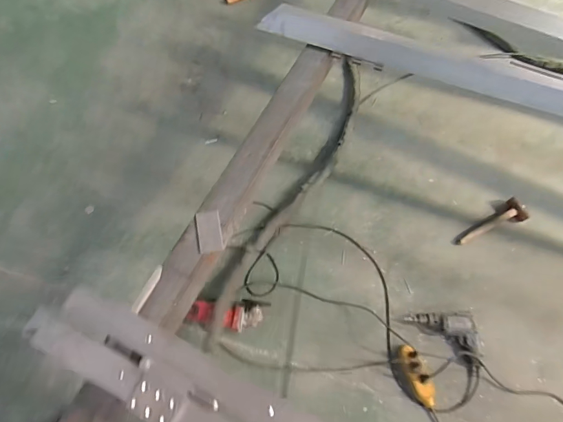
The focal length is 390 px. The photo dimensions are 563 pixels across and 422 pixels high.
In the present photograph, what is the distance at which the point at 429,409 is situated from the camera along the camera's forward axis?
1082 mm

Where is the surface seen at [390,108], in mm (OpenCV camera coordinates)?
(435, -407, 1538)

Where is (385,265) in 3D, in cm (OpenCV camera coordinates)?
(34.0, 17.9, 126.7)

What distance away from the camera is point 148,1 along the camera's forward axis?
1.753 meters

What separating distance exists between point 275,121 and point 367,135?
1.860ft

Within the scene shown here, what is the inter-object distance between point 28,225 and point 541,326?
5.390ft

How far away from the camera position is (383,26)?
5.722 feet

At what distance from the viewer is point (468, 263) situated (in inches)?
49.67

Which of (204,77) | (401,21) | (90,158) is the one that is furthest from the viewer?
(401,21)

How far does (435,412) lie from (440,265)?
17.20 inches

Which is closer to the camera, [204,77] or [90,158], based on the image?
[90,158]

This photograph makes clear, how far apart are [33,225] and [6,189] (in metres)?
0.167

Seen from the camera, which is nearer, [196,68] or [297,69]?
[297,69]

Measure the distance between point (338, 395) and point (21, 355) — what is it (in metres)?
0.902

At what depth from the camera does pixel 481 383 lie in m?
1.104

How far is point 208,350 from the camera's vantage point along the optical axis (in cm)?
107.5

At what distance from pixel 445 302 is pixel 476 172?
51.2cm

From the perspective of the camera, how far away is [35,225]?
1282 millimetres

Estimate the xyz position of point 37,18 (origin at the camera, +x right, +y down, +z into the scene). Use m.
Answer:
(-1.046, -0.826, 1.692)

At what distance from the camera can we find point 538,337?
3.845 feet

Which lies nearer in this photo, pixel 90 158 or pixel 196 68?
pixel 90 158

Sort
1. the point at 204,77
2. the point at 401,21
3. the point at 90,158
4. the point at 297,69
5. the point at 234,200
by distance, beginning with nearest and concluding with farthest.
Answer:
the point at 234,200 → the point at 297,69 → the point at 90,158 → the point at 204,77 → the point at 401,21

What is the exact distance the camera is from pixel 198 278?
831 mm
